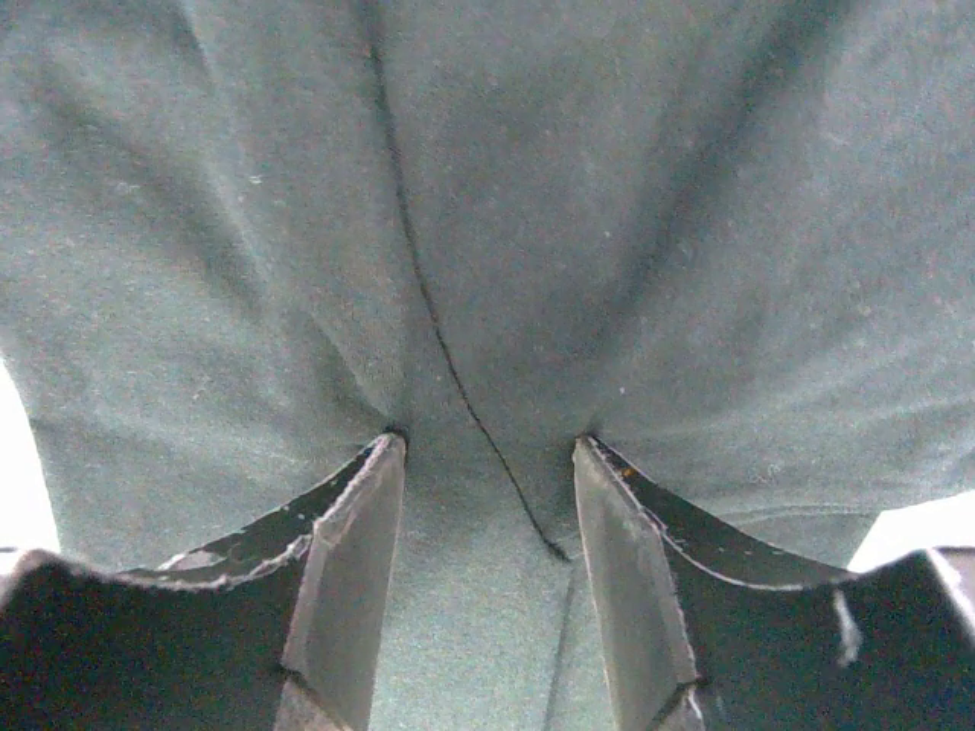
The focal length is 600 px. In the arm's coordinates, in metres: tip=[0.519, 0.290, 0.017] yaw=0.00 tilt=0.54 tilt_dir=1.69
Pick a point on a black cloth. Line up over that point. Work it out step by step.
Black cloth: pixel (503, 198)
Where the gripper would land: (486, 449)
Error right in the image ~ 0.005 m
Error up in the image ~ 0.061 m
Image right, in the arm's axes = (cos(yaw), sin(yaw)) = (cos(0.00), sin(0.00)) = (1.000, 0.000)
Image up, in the arm's axes = (-sin(yaw), cos(yaw)) = (0.000, 1.000)
Move = error right * image right + error up * image up = 0.005 * (1.000, 0.000) + 0.061 * (0.000, 1.000) = (0.005, 0.061) m
Goal = tip + move = (0.519, 0.290) + (0.005, 0.061) = (0.524, 0.351) m
Distance to move = sqrt(0.005**2 + 0.061**2) = 0.061 m
Lined up before moving (within 0.02 m)? 0.061 >= 0.02, so no
